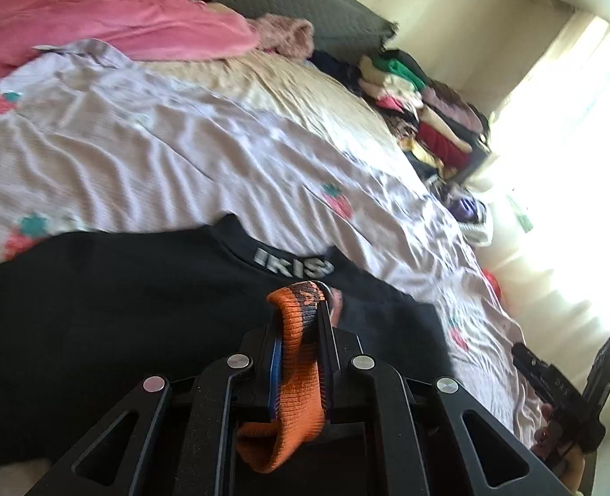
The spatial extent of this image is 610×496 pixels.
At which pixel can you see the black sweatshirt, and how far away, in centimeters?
[101, 317], 14.0 centimeters

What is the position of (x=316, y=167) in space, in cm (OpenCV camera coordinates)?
(2.0, -13.1, 43.2)

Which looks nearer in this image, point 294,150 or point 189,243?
point 189,243

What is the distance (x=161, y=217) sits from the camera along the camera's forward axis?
0.229 m

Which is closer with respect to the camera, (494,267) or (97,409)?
(97,409)

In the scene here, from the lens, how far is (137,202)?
0.219 metres

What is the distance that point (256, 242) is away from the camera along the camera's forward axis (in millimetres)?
263

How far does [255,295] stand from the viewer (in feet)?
0.751

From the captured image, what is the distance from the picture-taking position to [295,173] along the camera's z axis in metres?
0.395

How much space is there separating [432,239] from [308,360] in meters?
0.523

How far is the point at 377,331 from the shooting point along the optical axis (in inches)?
11.01

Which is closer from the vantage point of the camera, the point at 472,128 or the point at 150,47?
the point at 150,47

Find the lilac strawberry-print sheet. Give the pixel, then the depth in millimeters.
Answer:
[123,153], 235 millimeters

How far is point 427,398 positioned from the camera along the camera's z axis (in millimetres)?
63

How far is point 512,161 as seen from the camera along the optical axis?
1.376 m

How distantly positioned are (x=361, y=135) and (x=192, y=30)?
631 mm

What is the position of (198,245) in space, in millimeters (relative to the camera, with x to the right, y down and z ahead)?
(-90, -2, 219)

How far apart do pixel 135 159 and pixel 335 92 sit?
3.818ft

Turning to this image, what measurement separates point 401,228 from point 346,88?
4.161ft
